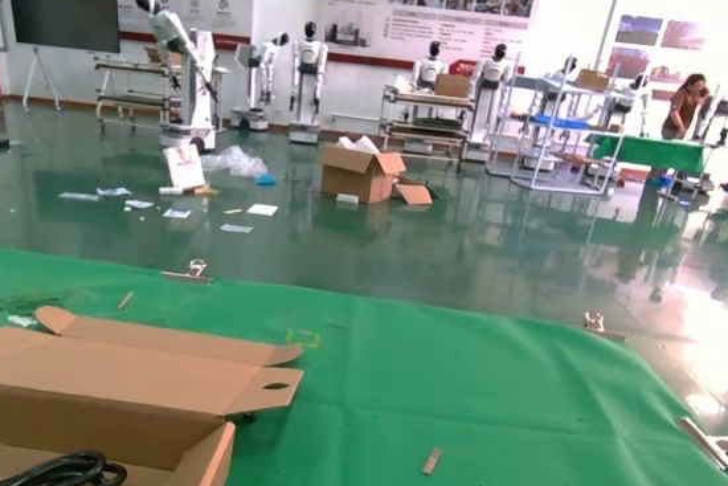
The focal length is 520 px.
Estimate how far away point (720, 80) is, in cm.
492.8
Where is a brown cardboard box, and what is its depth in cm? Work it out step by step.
Position in the image: (359, 174)
Edges: (324, 170), (392, 179)
Span in the image = √((392 - 324)² + (179 - 170)²) = 69 px
Real span ≈ 55.8 cm
Depth = focal length · real span / span in the image = 520 · 55.8 / 69 = 420.5 cm
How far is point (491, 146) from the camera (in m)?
5.584
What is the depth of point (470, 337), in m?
0.671
